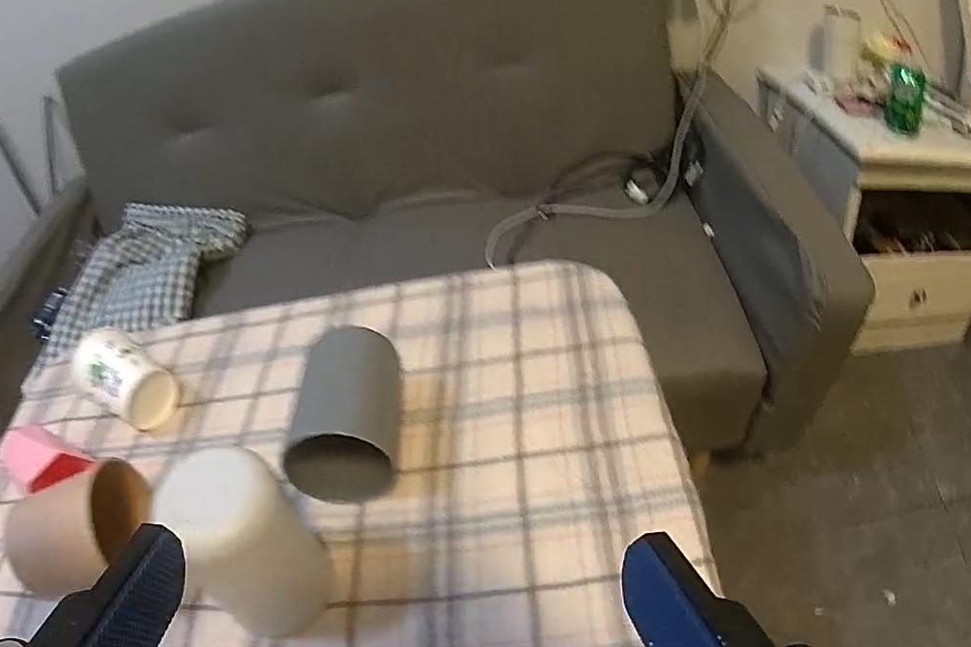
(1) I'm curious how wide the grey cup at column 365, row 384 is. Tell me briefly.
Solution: Approximately 0.064 m.
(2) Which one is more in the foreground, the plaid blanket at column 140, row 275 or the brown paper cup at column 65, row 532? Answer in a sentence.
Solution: The brown paper cup sits closer.
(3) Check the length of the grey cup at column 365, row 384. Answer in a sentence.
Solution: That's around 0.114 m.
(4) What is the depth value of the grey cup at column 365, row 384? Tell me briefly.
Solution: 0.360 m or so.
